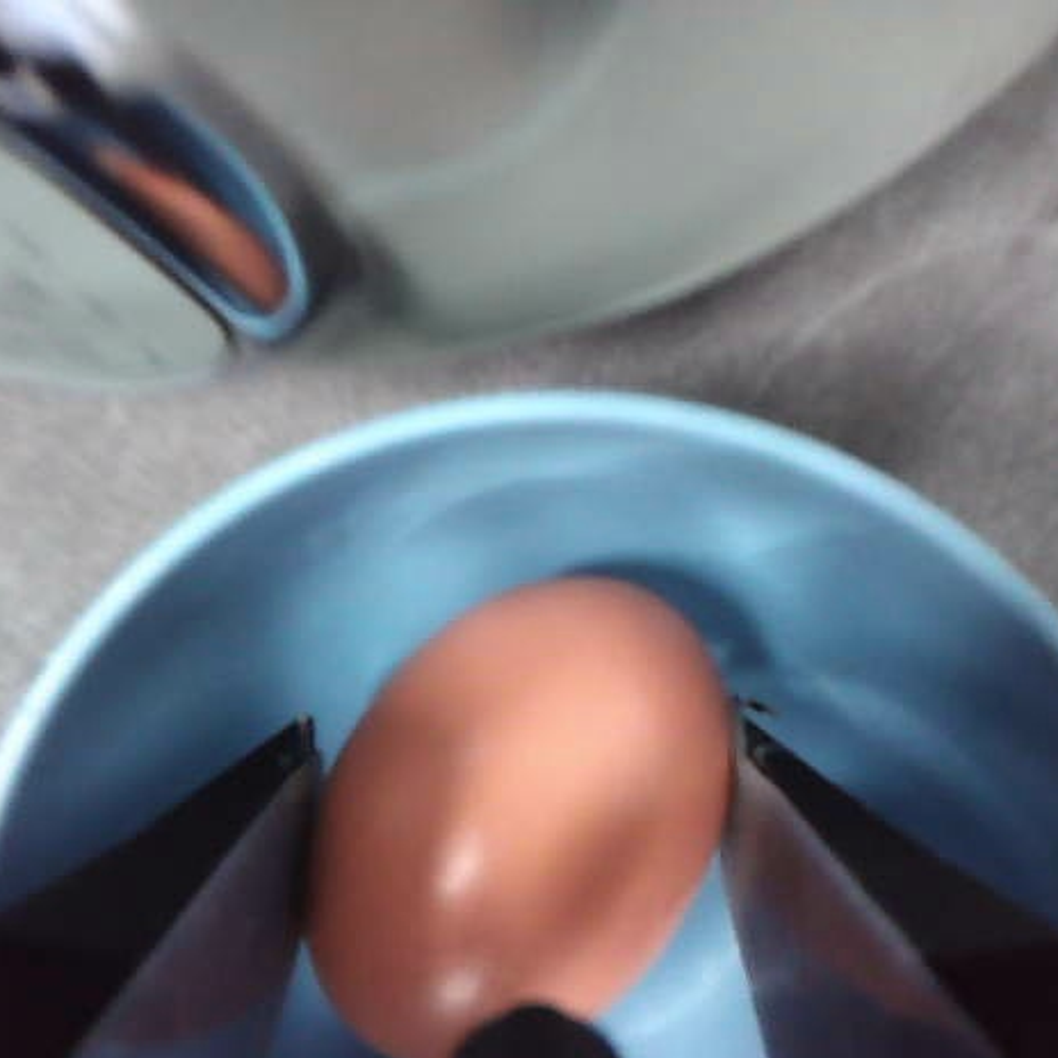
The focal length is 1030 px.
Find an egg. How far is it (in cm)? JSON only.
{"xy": [521, 799], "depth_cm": 10.2}
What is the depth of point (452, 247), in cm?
9.1
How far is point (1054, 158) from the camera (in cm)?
15.8
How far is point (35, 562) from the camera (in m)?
0.17
